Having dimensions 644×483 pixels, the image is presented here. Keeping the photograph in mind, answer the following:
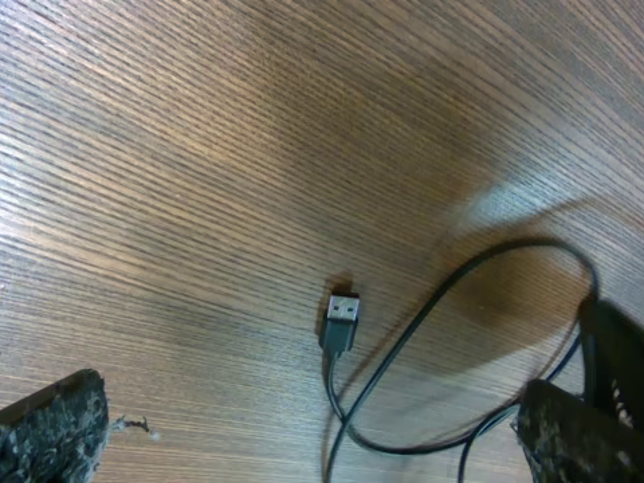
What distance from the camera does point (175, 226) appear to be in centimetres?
15.1

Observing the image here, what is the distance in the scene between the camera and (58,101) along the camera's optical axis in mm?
122

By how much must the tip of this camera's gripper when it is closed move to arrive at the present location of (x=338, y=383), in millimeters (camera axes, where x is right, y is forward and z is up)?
(10, 123, -37)

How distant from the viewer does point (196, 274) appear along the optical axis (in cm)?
16.3

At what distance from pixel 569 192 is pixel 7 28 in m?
0.21

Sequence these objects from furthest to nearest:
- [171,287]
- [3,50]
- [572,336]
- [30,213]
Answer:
[572,336] > [171,287] > [30,213] > [3,50]

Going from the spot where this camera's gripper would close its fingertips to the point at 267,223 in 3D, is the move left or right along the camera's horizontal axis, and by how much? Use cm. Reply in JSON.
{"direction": "left", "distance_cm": 1.8}

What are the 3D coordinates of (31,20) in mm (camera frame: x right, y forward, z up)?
(-75, 111, 57)

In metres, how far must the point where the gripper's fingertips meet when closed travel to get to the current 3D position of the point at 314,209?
0.08

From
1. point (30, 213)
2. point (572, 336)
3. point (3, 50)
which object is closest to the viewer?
point (3, 50)

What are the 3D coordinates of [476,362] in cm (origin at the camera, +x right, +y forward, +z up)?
(8.5, 24.0, -6.7)

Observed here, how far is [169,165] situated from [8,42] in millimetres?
51

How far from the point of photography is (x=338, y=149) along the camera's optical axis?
0.15 m

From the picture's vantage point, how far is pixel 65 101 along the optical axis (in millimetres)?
122

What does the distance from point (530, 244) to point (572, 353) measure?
10.2 cm

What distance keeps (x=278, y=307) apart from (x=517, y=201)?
0.11 metres

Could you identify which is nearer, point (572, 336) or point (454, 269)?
point (454, 269)

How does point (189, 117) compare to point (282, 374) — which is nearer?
point (189, 117)

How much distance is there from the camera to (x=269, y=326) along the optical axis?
18.6 cm

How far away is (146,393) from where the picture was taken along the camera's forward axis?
0.616 ft

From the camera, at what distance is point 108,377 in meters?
0.18

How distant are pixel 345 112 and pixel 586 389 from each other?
0.20m

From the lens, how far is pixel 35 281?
148mm

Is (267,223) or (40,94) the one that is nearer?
(40,94)

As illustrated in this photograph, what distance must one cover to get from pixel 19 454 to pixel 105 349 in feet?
0.36

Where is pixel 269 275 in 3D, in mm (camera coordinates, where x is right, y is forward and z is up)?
(-21, 173, -14)

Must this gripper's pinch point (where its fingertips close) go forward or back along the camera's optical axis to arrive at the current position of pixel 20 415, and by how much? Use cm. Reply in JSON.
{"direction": "back", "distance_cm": 2.6}
